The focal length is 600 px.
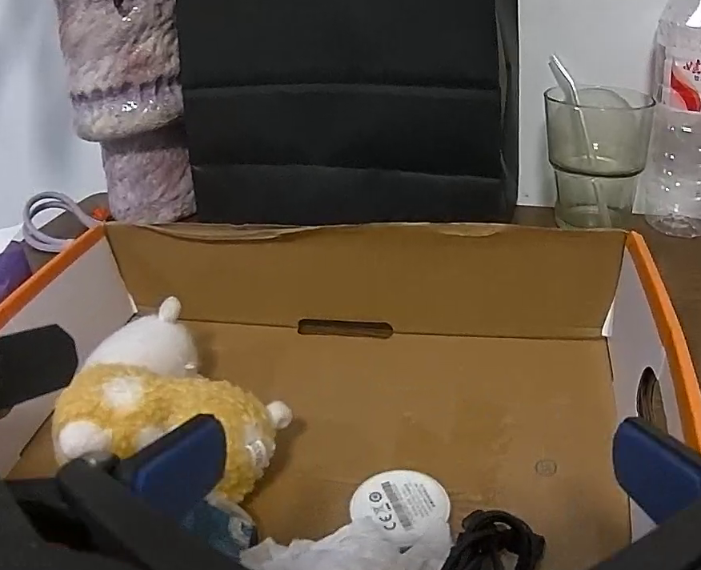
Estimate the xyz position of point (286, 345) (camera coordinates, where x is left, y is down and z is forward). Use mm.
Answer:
(39, 36, 358)

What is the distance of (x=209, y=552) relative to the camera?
0.218 feet

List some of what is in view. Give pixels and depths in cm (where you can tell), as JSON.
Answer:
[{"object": "spoon", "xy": [567, 82], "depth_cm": 44.9}, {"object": "plush toy", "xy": [154, 399], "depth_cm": 24.2}, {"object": "black paper bag", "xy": [338, 22], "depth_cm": 38.7}, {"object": "black cable", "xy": [490, 543]}, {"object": "small blue packet", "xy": [215, 527], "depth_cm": 21.0}, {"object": "white round disc", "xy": [399, 508], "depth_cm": 23.0}]

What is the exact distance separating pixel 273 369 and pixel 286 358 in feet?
0.04

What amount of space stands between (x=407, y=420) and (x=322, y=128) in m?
0.23

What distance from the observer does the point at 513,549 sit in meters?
0.20

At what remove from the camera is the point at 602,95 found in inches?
17.48

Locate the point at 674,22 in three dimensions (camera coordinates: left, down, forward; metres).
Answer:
(-0.231, -0.194, 0.358)

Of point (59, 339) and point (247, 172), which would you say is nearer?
point (59, 339)

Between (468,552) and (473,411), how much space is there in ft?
0.38

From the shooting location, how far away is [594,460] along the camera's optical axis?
250 millimetres

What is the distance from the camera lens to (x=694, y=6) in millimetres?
347

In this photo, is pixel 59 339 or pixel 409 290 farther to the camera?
pixel 409 290

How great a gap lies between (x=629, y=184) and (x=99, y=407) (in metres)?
0.39

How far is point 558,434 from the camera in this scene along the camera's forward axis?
0.27 meters

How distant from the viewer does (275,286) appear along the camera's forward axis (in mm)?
360

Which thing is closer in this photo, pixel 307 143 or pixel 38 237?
pixel 307 143

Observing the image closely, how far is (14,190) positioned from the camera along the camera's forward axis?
771mm
